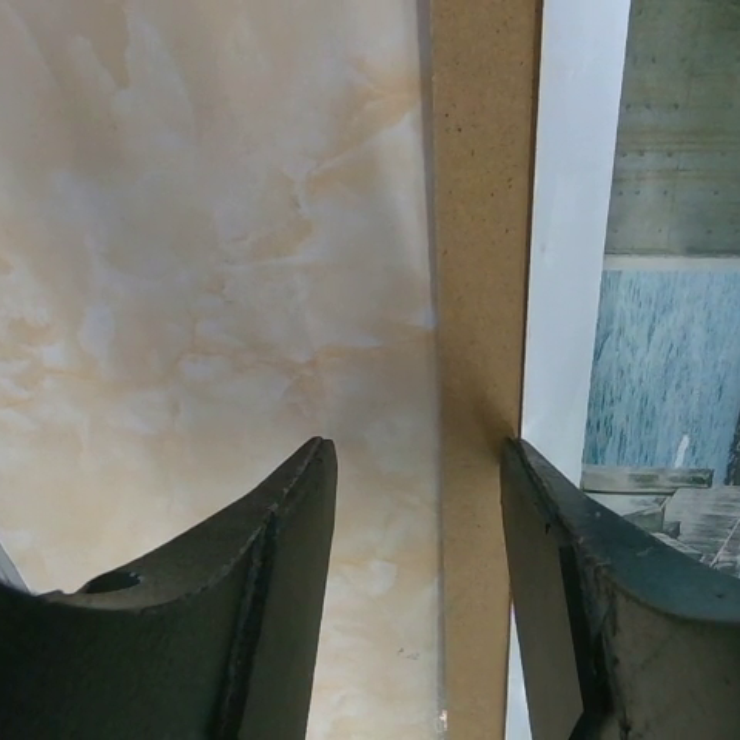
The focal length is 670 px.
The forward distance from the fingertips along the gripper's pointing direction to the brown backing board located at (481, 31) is 38 mm.
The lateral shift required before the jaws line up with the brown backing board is 11 mm to the right.
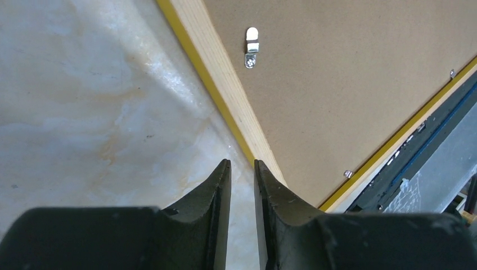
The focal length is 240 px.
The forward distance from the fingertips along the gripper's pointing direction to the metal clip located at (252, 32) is 58 mm.
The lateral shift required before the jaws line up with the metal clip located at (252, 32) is 6 mm to the right.
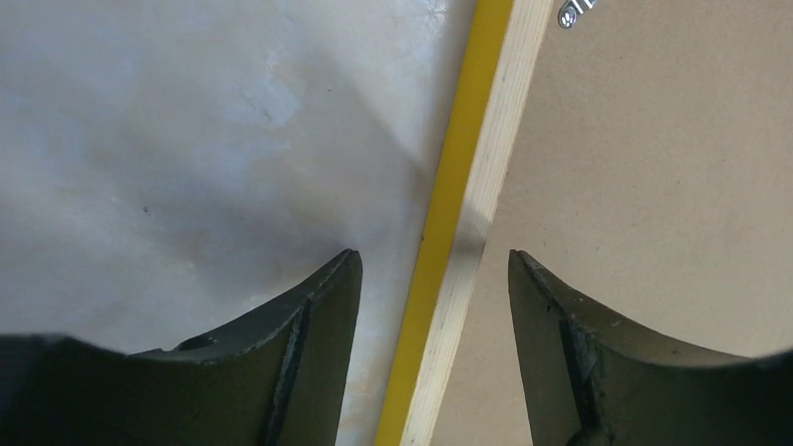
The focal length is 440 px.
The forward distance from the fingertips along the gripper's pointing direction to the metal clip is 72 mm.
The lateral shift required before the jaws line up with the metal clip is 52 mm to the right.
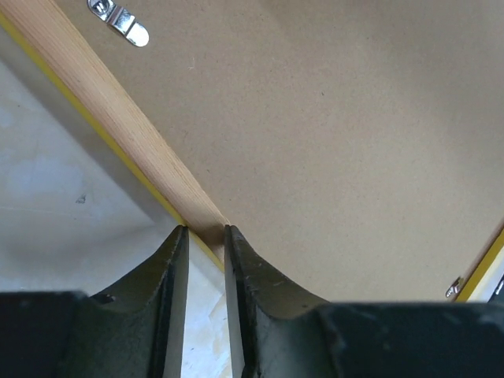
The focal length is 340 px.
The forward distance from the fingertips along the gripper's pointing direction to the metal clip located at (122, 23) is 45 mm.
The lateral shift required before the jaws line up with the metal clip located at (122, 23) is 31 mm to the left.
